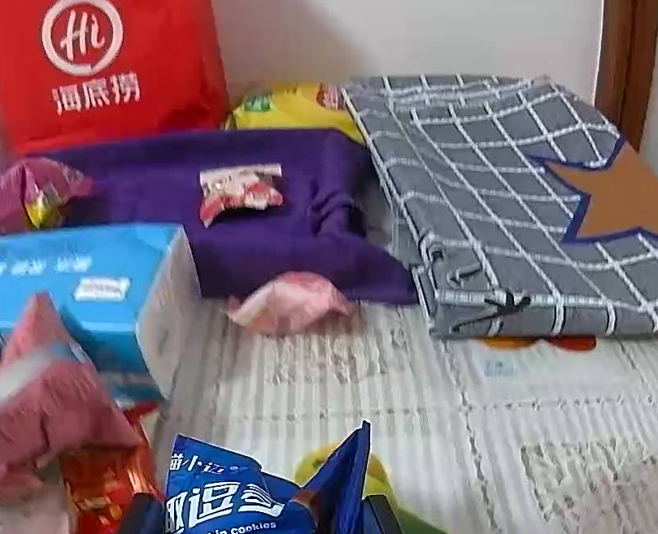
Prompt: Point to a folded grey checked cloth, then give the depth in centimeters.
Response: (x=535, y=193), 37.9 cm

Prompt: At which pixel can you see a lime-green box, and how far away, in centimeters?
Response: I don't see the lime-green box anywhere in the frame.

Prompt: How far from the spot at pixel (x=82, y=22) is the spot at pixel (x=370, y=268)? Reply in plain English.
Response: A string stretched from the spot at pixel (x=370, y=268) to the spot at pixel (x=82, y=22) would measure 35.4 cm.

